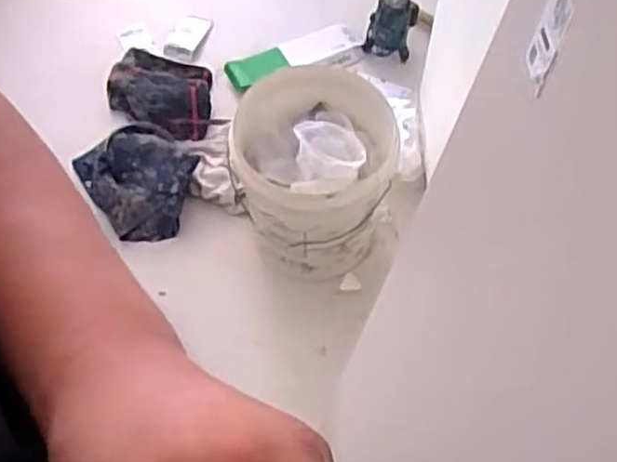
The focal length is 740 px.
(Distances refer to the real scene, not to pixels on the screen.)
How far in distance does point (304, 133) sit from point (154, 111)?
52.2cm

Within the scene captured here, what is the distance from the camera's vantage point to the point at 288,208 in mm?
1340

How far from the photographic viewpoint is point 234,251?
63.22 inches

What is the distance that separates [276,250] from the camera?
1.56 m

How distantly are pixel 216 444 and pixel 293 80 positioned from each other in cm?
129.2

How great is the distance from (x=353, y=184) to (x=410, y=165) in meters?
0.40

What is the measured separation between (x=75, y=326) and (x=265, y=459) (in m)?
0.10

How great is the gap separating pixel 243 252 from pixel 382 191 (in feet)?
1.22

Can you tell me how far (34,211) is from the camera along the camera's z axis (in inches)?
13.07

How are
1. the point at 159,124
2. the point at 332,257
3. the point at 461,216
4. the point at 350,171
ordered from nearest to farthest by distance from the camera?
the point at 461,216 → the point at 350,171 → the point at 332,257 → the point at 159,124

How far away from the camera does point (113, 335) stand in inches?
11.11

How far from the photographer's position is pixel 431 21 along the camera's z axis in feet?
6.18

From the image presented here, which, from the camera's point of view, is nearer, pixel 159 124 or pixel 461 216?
pixel 461 216

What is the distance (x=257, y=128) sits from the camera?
1.42m

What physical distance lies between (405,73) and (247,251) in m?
0.63

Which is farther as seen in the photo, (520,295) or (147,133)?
(147,133)

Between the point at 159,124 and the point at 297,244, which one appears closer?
the point at 297,244

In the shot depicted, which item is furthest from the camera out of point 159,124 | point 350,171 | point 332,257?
point 159,124

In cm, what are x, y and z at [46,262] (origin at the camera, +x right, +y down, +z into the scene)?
(-10.7, 1.3, 30.5)

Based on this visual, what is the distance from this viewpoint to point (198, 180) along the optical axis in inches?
65.94

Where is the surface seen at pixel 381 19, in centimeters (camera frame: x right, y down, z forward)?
(17.9, -52.1, 183.0)

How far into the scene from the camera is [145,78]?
1.79m

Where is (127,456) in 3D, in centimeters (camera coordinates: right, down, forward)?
(-5.4, 6.8, 22.5)
